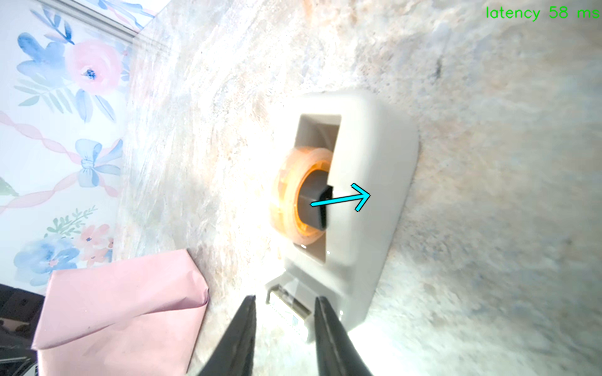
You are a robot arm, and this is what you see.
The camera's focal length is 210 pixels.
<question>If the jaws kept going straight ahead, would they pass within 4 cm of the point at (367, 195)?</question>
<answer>No</answer>
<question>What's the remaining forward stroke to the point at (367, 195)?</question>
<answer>Around 1.3 cm</answer>
